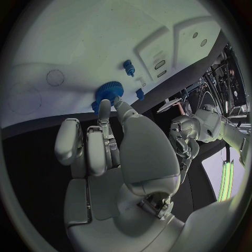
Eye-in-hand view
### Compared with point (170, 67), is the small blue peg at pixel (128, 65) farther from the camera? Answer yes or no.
No.

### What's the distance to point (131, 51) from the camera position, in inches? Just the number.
3.0

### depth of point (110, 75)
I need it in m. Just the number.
0.103

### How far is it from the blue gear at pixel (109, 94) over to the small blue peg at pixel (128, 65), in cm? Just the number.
5.4

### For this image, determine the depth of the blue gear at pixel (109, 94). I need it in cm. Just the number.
12.5

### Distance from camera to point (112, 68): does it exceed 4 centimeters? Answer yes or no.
Yes.

